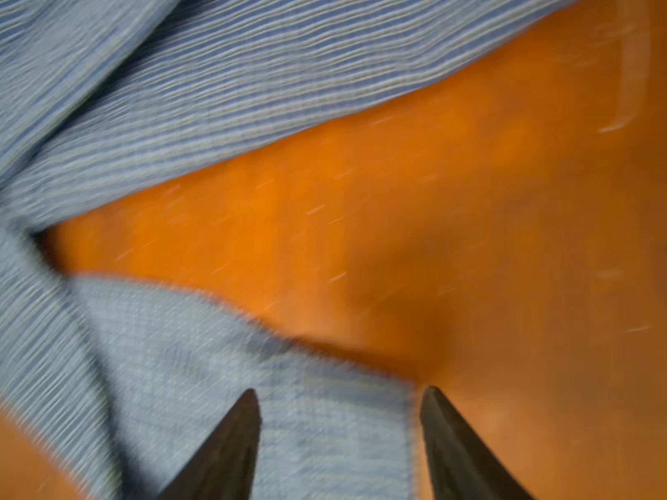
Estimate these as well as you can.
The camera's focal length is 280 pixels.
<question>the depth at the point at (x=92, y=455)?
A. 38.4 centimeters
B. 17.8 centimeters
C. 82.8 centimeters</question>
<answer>B</answer>
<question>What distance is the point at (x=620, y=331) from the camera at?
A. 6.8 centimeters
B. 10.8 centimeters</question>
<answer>B</answer>
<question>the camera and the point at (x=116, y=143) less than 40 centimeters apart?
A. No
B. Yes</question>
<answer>B</answer>
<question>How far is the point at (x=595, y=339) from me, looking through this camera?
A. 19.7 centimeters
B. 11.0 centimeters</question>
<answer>B</answer>
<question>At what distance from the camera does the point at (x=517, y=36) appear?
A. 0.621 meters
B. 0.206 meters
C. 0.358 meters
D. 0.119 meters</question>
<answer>D</answer>
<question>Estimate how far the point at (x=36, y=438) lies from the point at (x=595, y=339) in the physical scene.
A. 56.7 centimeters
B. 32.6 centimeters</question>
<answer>B</answer>
